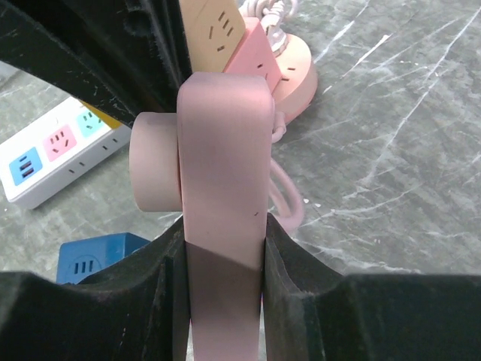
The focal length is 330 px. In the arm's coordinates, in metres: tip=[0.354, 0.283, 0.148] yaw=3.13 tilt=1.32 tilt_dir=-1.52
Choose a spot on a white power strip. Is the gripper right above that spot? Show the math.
White power strip: at (46, 156)
Where the gripper would land: (229, 220)
Error right in the image ≈ -0.223 m
Error up in the image ≈ 0.115 m
Image right, in the arm's axes = (cos(yaw), sin(yaw)) = (cos(3.13), sin(3.13)) = (-1.000, 0.012)
Image up, in the arm's axes = (-sin(yaw), cos(yaw)) = (-0.012, -1.000)
Move = error right × image right + error up × image up = -0.223 × (-1.000, 0.012) + 0.115 × (-0.012, -1.000) = (0.222, -0.118) m
New position = tip + move = (0.354, 0.283) + (0.222, -0.118) = (0.576, 0.165) m
Length of the move = √(0.222² + (-0.118)²) = 0.251 m
Lined up (within 0.02 m)? 0.251 ≥ 0.02, so no
